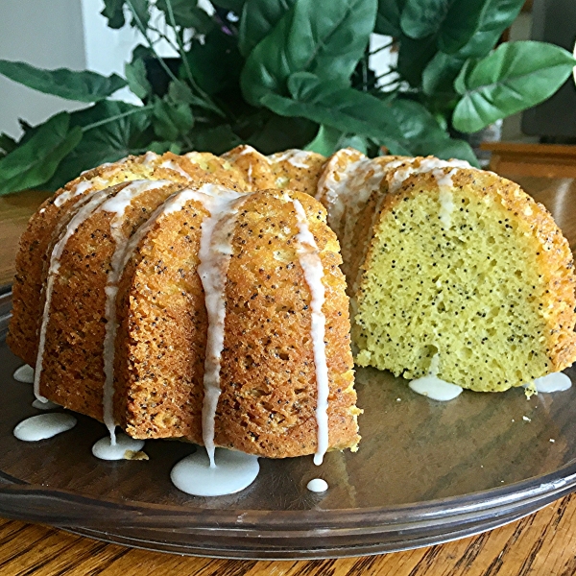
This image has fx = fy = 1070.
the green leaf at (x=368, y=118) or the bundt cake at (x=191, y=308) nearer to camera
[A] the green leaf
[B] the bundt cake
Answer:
B
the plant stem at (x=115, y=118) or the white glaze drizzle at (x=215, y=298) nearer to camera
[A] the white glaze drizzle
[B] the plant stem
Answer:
A
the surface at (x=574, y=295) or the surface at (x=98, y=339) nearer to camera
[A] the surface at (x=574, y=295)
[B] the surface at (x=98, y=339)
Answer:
B
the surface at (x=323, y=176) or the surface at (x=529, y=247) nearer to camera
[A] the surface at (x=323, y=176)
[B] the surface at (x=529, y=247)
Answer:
B
